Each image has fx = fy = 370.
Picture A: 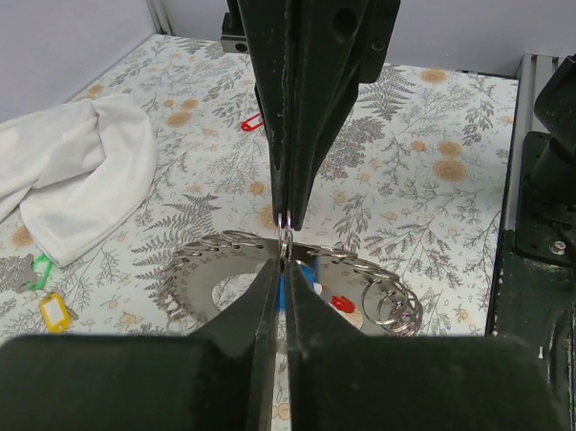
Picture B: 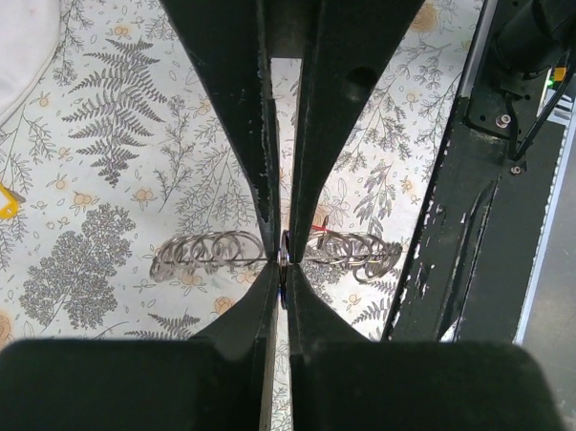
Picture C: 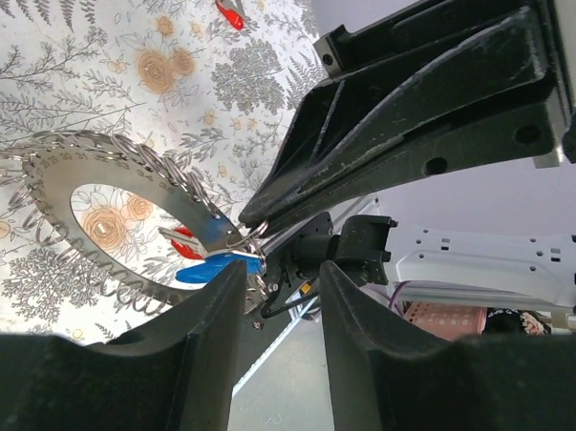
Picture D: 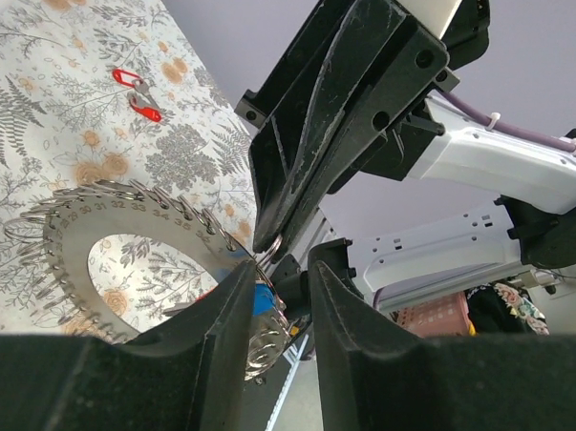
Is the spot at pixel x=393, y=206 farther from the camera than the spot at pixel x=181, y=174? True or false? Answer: true
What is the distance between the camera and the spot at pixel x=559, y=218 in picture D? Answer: about 14.8 inches
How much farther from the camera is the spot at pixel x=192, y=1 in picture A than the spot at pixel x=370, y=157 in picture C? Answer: 24.7 inches
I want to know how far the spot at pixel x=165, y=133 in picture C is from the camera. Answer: about 15.4 inches
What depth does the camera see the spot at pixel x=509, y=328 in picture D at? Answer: about 30.1 inches
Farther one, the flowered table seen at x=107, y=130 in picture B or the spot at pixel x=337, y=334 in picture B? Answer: the flowered table seen at x=107, y=130 in picture B
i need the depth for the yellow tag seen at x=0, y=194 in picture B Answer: about 14.1 inches
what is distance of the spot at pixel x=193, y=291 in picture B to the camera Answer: about 14.0 inches
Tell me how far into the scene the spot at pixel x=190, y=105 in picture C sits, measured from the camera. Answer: about 16.5 inches
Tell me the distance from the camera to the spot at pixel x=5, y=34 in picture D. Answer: about 15.8 inches
